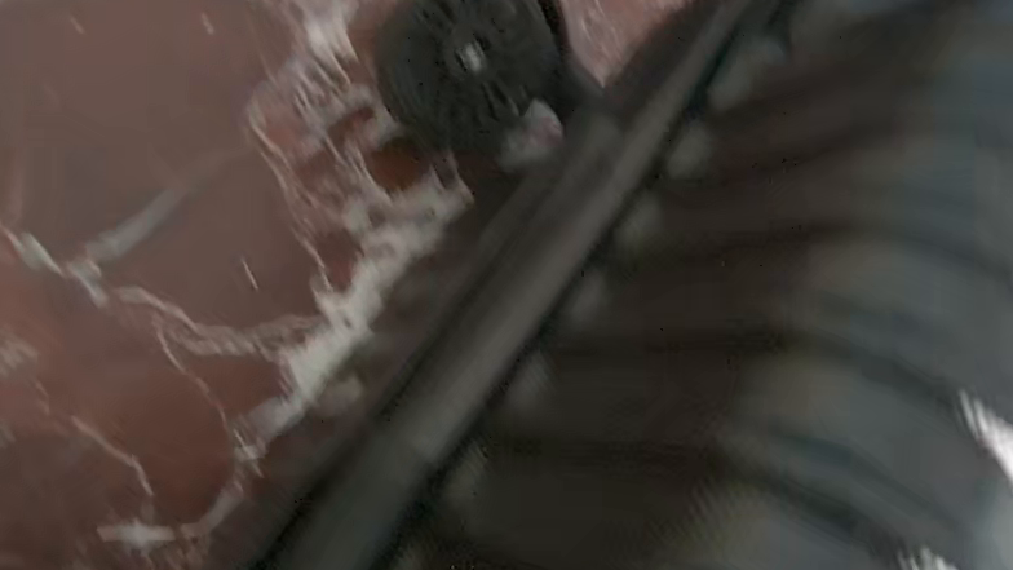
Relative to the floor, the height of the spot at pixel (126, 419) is 0.0 cm.
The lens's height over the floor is 28.6 cm.
